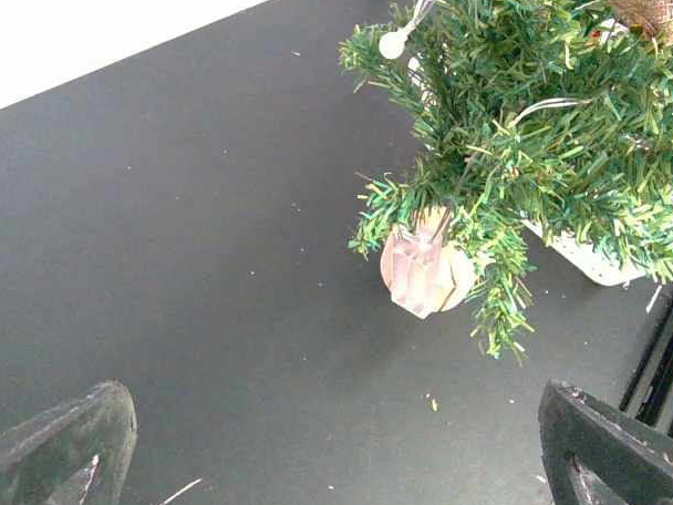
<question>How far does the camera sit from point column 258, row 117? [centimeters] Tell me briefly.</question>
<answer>Roughly 55 centimeters.</answer>
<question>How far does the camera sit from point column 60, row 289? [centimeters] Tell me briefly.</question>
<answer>Roughly 39 centimeters.</answer>
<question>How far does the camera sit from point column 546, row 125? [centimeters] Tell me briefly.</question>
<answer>Roughly 20 centimeters.</answer>
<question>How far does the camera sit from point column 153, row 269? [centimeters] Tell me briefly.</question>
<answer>Roughly 42 centimeters.</answer>
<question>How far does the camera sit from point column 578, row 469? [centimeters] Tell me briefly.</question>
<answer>Roughly 8 centimeters.</answer>
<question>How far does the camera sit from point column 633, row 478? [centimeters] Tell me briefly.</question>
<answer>Roughly 7 centimeters.</answer>
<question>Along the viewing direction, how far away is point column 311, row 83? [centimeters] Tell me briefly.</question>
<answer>About 60 centimeters.</answer>
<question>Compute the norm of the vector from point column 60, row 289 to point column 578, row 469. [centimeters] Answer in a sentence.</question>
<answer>My estimate is 43 centimeters.</answer>
